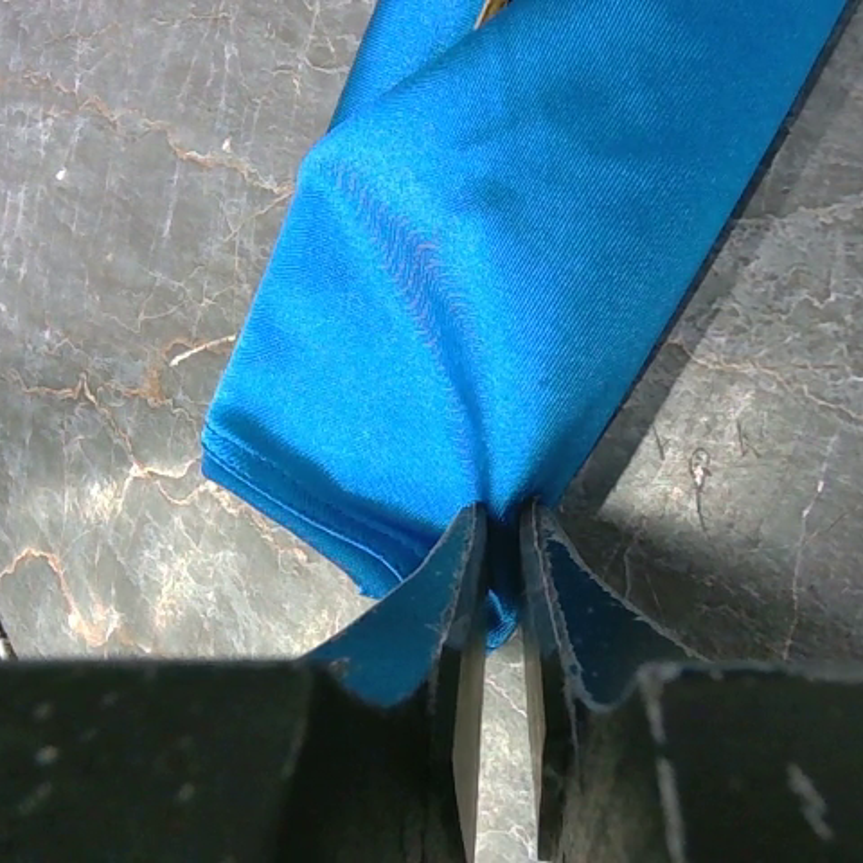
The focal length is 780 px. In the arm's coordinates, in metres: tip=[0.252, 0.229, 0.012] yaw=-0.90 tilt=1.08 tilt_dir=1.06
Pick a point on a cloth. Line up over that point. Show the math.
Cloth: pixel (536, 153)
Spot straight below the gripper: (505, 521)
Offset right in the image ≈ 0.014 m
Offset up in the image ≈ 0.066 m
Image right, in the arm's axes = (cos(yaw), sin(yaw)) = (cos(-0.90), sin(-0.90)) = (0.622, -0.783)
Image up, in the arm's axes = (-sin(yaw), cos(yaw)) = (0.783, 0.622)
Move = offset right · image right + offset up · image up = 0.014 · (0.622, -0.783) + 0.066 · (0.783, 0.622) = (0.060, 0.030) m
Goal = tip + move = (0.252, 0.229) + (0.060, 0.030) = (0.312, 0.259) m
Distance to move = √(0.060² + 0.030²) = 0.067 m
Lined up before the move (within 0.02 m)? 0.067 ≥ 0.02, so no
